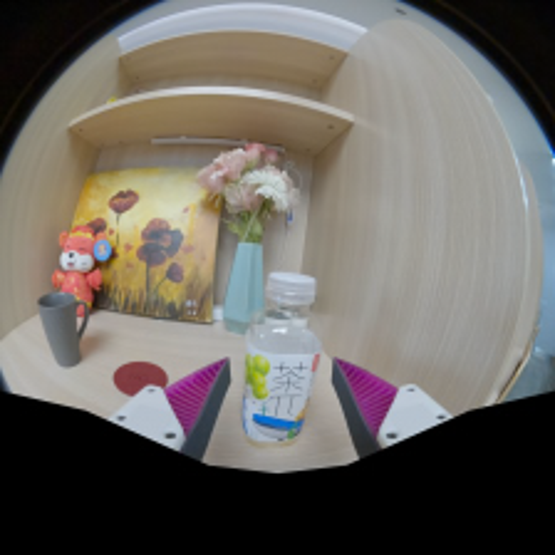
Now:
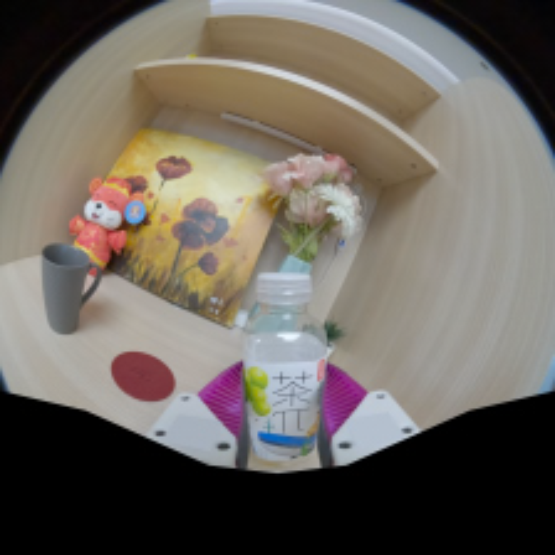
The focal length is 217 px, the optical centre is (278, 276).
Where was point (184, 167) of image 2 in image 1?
[132, 197]
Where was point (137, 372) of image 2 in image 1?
[135, 377]
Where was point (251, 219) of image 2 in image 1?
[200, 223]
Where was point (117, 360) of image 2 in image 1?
[117, 372]
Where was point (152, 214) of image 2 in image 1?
[117, 247]
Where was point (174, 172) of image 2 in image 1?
[125, 204]
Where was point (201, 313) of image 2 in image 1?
[182, 318]
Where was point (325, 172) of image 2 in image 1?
[248, 160]
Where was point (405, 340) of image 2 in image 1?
[361, 283]
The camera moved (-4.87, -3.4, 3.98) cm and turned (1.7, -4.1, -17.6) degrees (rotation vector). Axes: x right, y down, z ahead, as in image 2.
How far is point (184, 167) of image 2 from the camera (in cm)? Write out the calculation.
In image 1: (132, 197)
Lens distortion: too large to triangulate
Estimated depth ≈ 44.7 cm
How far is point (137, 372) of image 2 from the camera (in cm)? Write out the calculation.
In image 1: (135, 377)
Lens distortion: too large to triangulate
Estimated depth ≈ 20.6 cm
